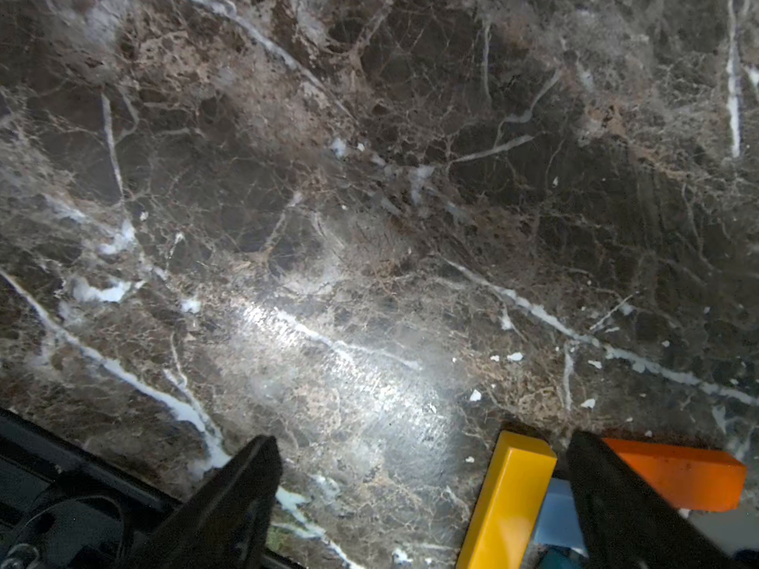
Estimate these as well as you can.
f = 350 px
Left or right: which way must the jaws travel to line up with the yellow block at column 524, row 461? right
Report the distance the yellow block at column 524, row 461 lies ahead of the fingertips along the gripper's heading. 56 millimeters
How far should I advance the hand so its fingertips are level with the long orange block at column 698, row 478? 60 millimeters
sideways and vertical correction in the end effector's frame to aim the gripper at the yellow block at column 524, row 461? right 57 millimeters; down 89 millimeters
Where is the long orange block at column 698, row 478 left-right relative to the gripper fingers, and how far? right 162 millimeters
